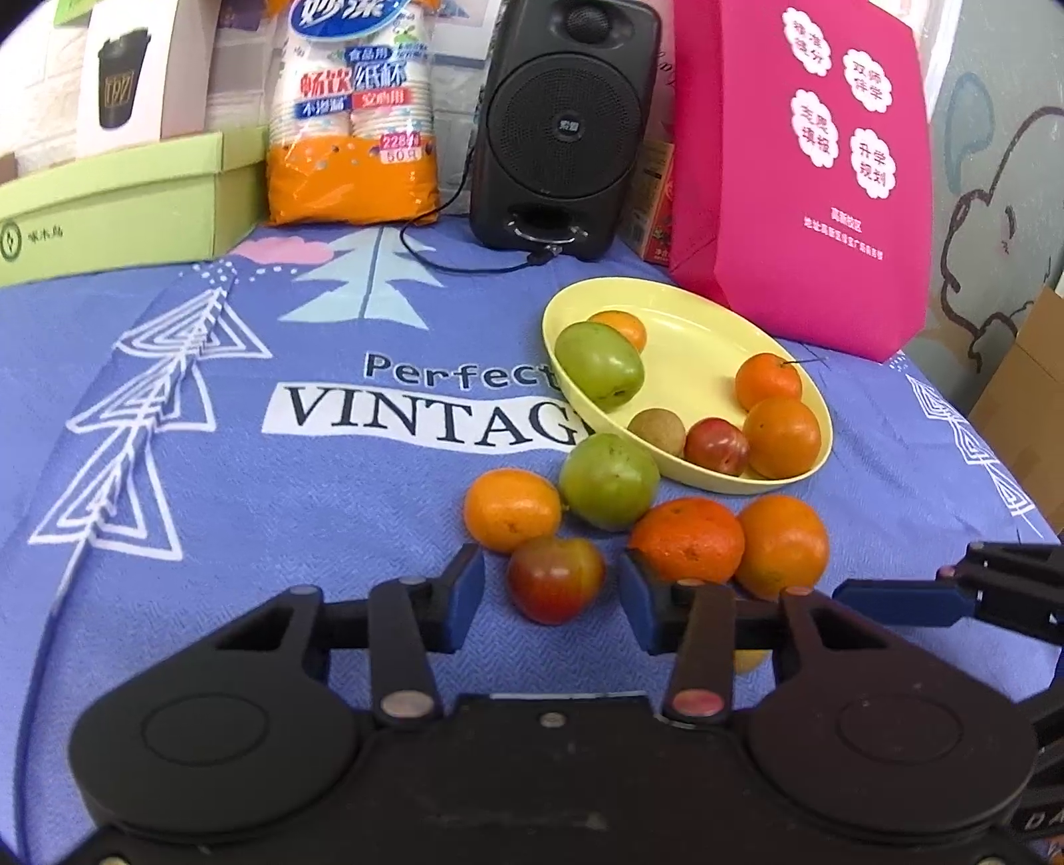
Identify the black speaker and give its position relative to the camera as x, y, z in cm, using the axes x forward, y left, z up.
(31.4, -1.3, 23.7)

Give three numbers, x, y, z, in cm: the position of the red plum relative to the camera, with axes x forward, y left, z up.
(14.8, -0.2, -4.2)

